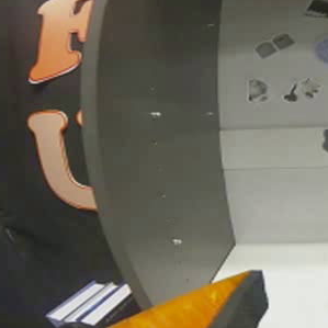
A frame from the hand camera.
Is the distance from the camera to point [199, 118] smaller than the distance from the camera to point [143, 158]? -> No.
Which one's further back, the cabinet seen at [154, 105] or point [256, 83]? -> Of the cabinet seen at [154, 105] and point [256, 83], the one farther from the camera is point [256, 83].
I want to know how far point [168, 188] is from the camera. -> As far as I can tell, point [168, 188] is 38.9 cm from the camera.
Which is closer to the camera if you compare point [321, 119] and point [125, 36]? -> Looking at point [321, 119] and point [125, 36], what sits nearer the lens is point [125, 36].
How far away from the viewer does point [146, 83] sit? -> The picture puts point [146, 83] at a depth of 34.8 cm.
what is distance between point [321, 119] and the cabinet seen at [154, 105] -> Point [321, 119] and the cabinet seen at [154, 105] are 27.8 cm apart.
